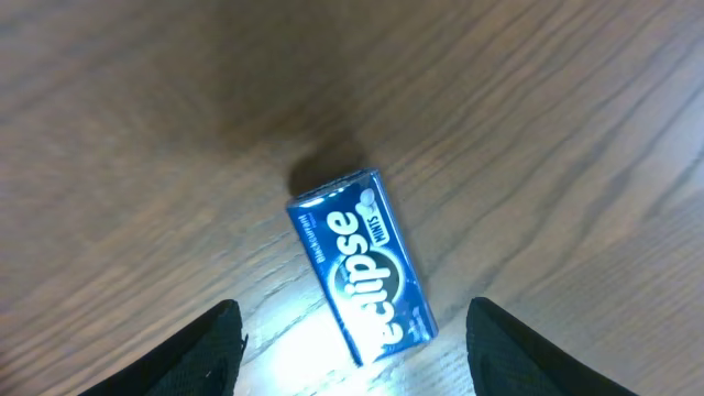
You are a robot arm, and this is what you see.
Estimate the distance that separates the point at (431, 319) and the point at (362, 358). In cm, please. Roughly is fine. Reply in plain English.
Straight-line distance, the point at (431, 319) to the point at (362, 358): 3 centimeters.
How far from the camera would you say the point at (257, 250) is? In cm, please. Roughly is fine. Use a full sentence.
In this image, the depth of the point at (257, 250) is roughly 16 centimeters.
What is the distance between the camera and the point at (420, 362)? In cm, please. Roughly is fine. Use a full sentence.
The range from the camera to the point at (420, 362) is 18 centimeters.
